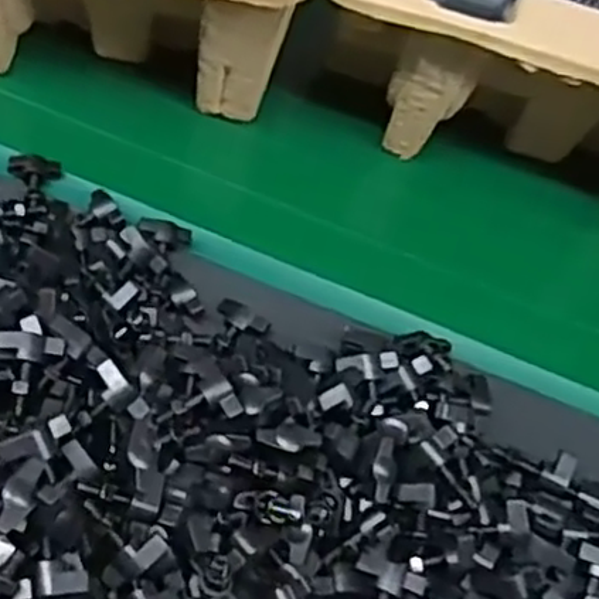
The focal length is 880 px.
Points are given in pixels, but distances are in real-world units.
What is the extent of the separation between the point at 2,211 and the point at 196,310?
10.3cm

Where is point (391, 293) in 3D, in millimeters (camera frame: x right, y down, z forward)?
(52, -4, 544)

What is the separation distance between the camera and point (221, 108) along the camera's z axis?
470 millimetres

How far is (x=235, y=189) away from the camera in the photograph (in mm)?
514

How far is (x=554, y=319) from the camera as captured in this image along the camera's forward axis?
0.541 meters

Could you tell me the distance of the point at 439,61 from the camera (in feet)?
1.371

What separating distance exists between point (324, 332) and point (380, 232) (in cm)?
13.0

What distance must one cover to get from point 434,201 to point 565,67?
13.4 centimetres

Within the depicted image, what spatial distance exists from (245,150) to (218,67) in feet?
0.241

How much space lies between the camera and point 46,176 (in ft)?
1.398

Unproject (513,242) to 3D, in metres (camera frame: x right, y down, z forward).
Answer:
(0.117, -0.032, 0.522)

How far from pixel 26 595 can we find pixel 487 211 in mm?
339

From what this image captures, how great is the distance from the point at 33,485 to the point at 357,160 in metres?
0.296

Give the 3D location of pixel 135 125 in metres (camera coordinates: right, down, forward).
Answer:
(-0.096, -0.102, 0.501)

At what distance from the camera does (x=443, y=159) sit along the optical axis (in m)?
0.505

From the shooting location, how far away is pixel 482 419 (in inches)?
16.02

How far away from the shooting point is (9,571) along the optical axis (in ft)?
0.898

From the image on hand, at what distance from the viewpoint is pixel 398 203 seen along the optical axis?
1.695 feet
